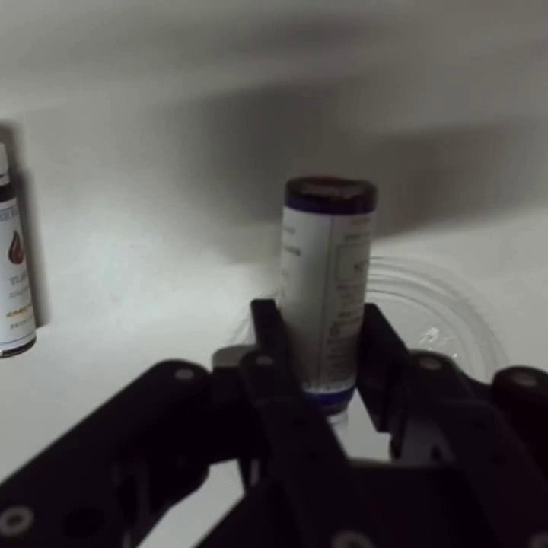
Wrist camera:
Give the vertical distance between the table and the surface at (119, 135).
About 0 mm.
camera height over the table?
About 204 mm.
